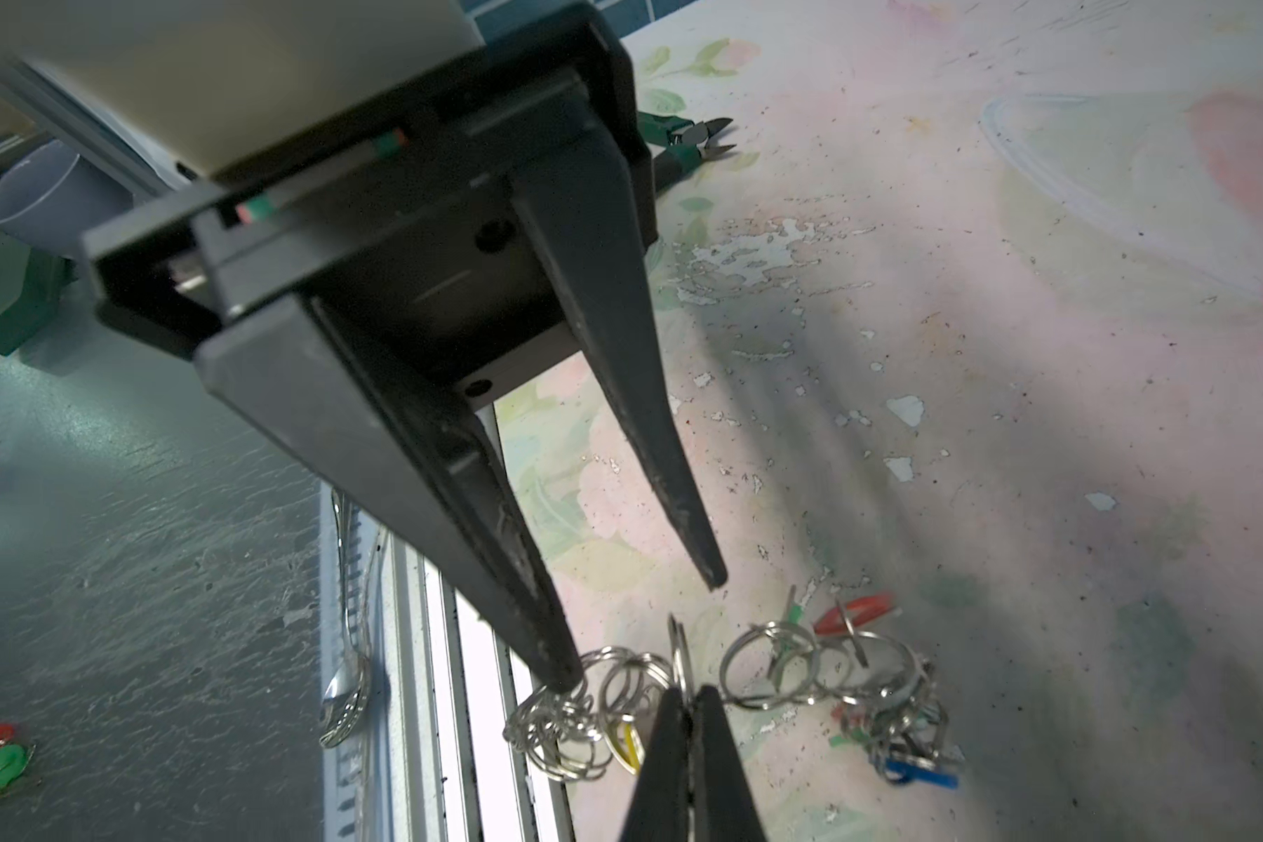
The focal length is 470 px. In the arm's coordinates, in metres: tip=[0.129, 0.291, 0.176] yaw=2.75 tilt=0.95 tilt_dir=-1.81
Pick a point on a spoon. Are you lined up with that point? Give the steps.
Spoon: pixel (347, 691)
Spot straight below the gripper: (748, 701)
Offset right in the image ≈ -0.225 m
Offset up in the image ≈ 0.005 m
Image right, in the arm's axes = (cos(yaw), sin(yaw)) = (cos(2.75), sin(2.75)) = (-0.924, 0.382)
Image up, in the arm's axes = (-sin(yaw), cos(yaw)) = (-0.382, -0.924)
Move = offset right × image right + offset up × image up = -0.225 × (-0.924, 0.382) + 0.005 × (-0.382, -0.924) = (0.206, -0.091) m
Goal = tip + move = (0.129, 0.291) + (0.206, -0.091) = (0.335, 0.200) m
Length of the move = √(0.206² + (-0.091)²) = 0.225 m
Lined up (within 0.02 m)? 0.225 ≥ 0.02, so no
